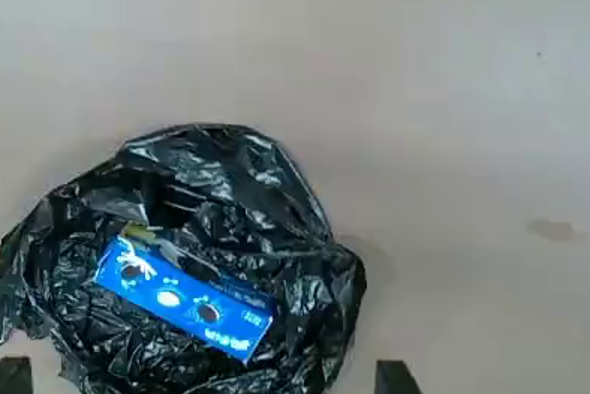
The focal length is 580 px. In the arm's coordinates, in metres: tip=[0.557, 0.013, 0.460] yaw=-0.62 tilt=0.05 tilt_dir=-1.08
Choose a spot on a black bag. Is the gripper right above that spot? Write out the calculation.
Black bag: at (250, 219)
Spot straight below the gripper: (218, 177)
Gap right in the image ≈ 0.029 m
Gap up in the image ≈ -0.038 m
Image right, in the arm's axes = (cos(yaw), sin(yaw)) = (cos(-0.62), sin(-0.62)) = (0.814, -0.581)
Image up, in the arm's axes = (-sin(yaw), cos(yaw)) = (0.581, 0.814)
Move = gap right × image right + gap up × image up = 0.029 × (0.814, -0.581) + (-0.038) × (0.581, 0.814) = (0.002, -0.048) m
Goal = tip + move = (0.557, 0.013) + (0.002, -0.048) = (0.559, -0.035) m
Distance to move = √(0.002² + (-0.048)²) = 0.048 m
Lined up (within 0.02 m)? 0.048 ≥ 0.02, so no
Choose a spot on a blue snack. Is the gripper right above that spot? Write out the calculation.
Blue snack: at (183, 291)
Spot straight below the gripper: (218, 177)
Gap right in the image ≈ -0.036 m
Gap up in the image ≈ -0.118 m
Image right, in the arm's axes = (cos(yaw), sin(yaw)) = (cos(-0.62), sin(-0.62)) = (0.814, -0.581)
Image up, in the arm's axes = (-sin(yaw), cos(yaw)) = (0.581, 0.814)
Move = gap right × image right + gap up × image up = -0.036 × (0.814, -0.581) + (-0.118) × (0.581, 0.814) = (-0.098, -0.075) m
Goal = tip + move = (0.557, 0.013) + (-0.098, -0.075) = (0.459, -0.062) m
Distance to move = √((-0.098)² + (-0.075)²) = 0.123 m
Lined up (within 0.02 m)? 0.123 ≥ 0.02, so no
